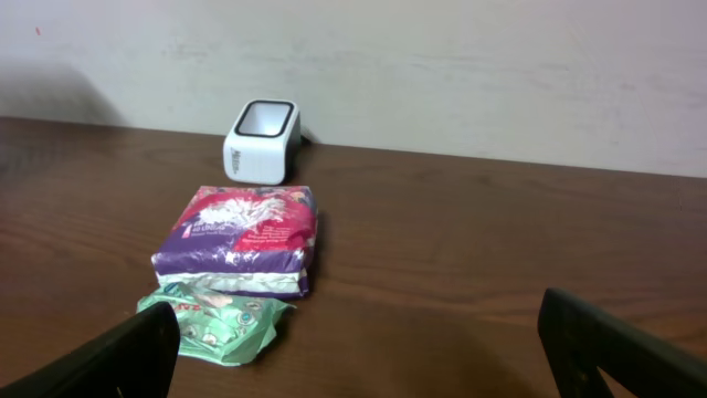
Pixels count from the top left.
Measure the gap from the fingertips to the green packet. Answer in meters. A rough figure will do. 0.19 m
